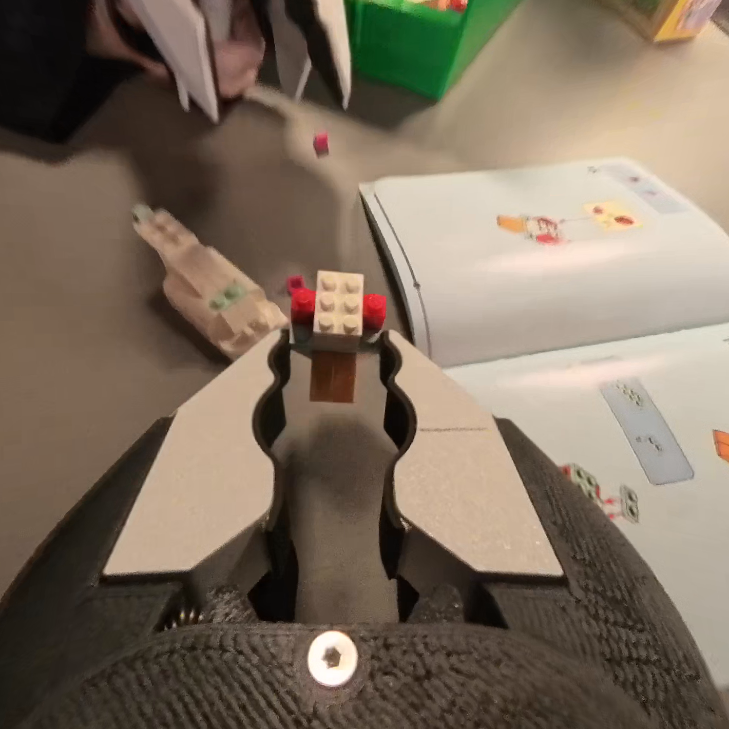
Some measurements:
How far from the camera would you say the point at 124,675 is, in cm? Close to 4.6 centimetres.
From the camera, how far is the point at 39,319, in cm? 18.0 centimetres, roughly.
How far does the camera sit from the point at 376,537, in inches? Somewhere near 5.9 inches.
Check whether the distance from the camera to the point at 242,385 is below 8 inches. yes
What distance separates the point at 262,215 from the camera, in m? Estimated at 0.223 metres.
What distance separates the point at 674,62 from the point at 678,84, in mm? About 32 millimetres.
